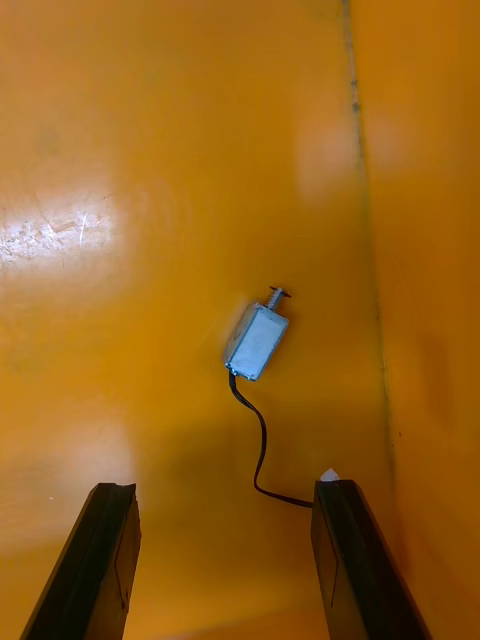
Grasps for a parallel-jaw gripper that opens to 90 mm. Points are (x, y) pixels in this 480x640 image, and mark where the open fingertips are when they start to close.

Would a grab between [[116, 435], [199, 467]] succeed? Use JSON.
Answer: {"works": false, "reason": "misses"}

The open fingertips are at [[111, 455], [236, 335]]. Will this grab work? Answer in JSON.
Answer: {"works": false, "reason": "finger_hits_object"}

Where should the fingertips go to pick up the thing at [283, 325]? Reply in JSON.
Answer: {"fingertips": [[207, 303], [303, 352]]}

